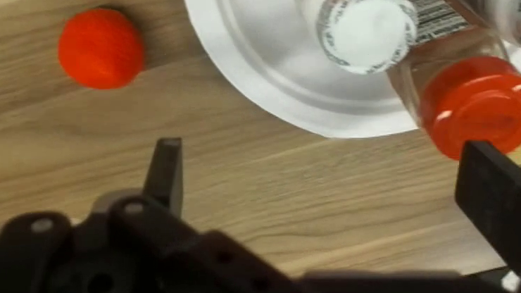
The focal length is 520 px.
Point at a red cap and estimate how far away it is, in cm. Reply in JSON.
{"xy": [480, 108], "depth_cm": 20.3}
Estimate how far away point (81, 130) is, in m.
0.334
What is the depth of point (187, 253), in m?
0.092
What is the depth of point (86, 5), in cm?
29.1
